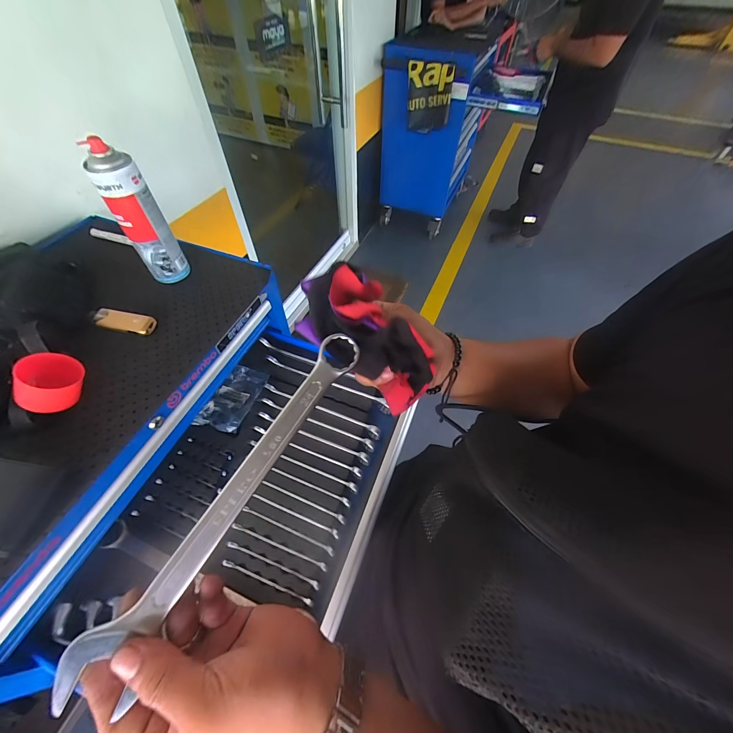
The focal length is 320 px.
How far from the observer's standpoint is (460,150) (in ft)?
6.656

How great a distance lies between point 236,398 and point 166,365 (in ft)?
0.545

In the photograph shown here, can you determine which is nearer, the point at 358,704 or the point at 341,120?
the point at 358,704

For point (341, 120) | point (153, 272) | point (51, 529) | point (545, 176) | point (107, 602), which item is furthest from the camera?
point (545, 176)

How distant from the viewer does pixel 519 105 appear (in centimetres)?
159.0

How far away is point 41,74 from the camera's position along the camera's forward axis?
0.790m

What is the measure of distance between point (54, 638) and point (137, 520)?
0.495 ft

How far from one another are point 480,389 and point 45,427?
550 millimetres

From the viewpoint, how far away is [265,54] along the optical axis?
3.695 feet

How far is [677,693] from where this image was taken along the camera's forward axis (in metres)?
0.120

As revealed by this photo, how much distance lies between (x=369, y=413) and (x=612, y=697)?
0.491m

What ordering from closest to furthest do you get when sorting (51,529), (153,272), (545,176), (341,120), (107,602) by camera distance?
(51,529)
(107,602)
(153,272)
(341,120)
(545,176)

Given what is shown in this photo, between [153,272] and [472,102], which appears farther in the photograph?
[472,102]

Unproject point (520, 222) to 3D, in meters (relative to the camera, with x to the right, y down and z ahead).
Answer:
(0.967, -0.902, 2.008)

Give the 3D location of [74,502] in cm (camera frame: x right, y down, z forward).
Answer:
(-35.0, 16.3, 38.4)

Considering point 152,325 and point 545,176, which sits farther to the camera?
point 545,176

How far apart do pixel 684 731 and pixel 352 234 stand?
7.261 feet

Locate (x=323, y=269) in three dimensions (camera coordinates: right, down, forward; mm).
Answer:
(-252, -563, 1864)

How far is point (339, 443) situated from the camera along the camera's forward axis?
1.926ft

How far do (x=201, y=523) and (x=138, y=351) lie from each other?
1.330 ft

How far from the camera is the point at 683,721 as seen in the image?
116 millimetres

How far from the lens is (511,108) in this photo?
1.573 meters

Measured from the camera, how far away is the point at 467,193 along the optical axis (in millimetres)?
2460
